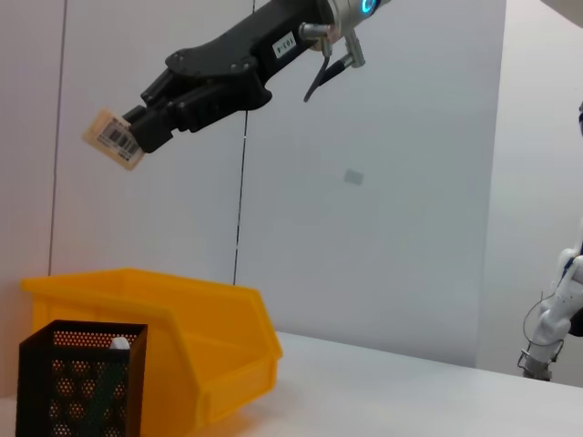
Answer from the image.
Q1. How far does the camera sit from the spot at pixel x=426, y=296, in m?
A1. 0.847 m

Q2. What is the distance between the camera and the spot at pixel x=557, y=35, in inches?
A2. 92.1 in

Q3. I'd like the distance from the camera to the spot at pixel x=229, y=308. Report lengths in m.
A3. 0.580 m

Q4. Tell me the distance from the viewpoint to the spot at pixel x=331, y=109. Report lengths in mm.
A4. 892 mm

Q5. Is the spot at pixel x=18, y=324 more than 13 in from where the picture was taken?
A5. yep

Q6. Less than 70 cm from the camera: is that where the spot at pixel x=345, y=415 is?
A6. yep

